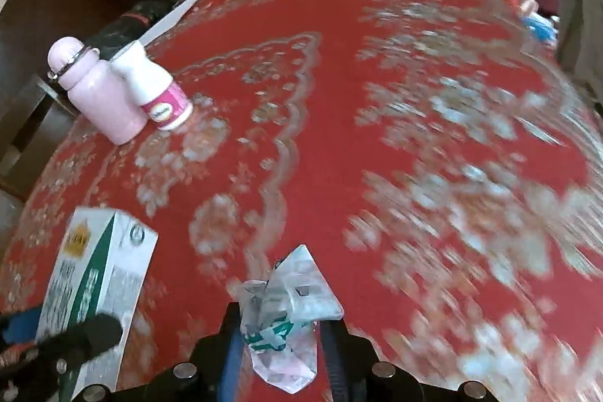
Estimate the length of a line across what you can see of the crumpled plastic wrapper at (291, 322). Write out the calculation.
Actual size ≈ 3.4 cm
Opposite edges: (248, 348), (335, 297)
Size in pixels = √((335 − 248)² + (348 − 297)²) = 101 px
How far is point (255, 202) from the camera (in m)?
0.220
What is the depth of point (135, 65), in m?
0.251
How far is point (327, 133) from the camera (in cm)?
22.7
